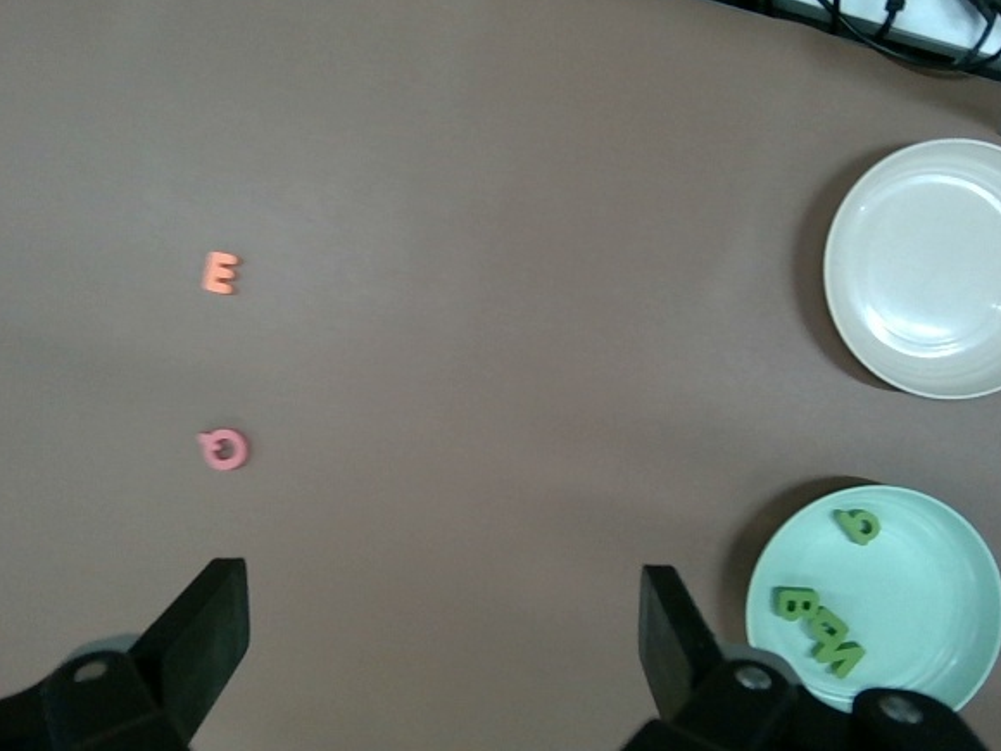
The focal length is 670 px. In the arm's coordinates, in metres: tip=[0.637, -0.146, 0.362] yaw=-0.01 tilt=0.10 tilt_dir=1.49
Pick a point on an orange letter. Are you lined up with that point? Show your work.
Orange letter: at (218, 277)
Going straight down, the gripper lands at: (472, 427)
Gap right in the picture ≈ -0.198 m
Gap up in the picture ≈ 0.123 m
Picture right, in the arm's axes = (cos(yaw), sin(yaw)) = (cos(-0.01), sin(-0.01)) = (1.000, -0.010)
Picture up, in the arm's axes = (-sin(yaw), cos(yaw)) = (0.010, 1.000)
Move = gap right × picture right + gap up × picture up = -0.198 × (1.000, -0.010) + 0.123 × (0.010, 1.000) = (-0.197, 0.125) m
Target = tip + move = (0.637, -0.146) + (-0.197, 0.125) = (0.440, -0.021) m
Length of the move = √((-0.197)² + 0.125²) = 0.233 m
Lined up (within 0.02 m)? 0.233 ≥ 0.02, so no
